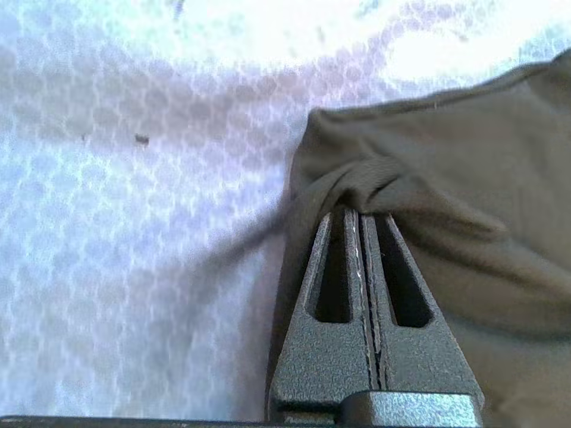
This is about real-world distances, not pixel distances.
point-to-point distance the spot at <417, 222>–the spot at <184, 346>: 0.084 metres
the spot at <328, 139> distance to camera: 0.129 metres
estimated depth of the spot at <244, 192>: 0.126 metres
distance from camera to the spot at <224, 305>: 0.122 metres
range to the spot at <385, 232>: 0.110 metres
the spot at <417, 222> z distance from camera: 0.126 metres
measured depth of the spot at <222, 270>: 0.123 metres
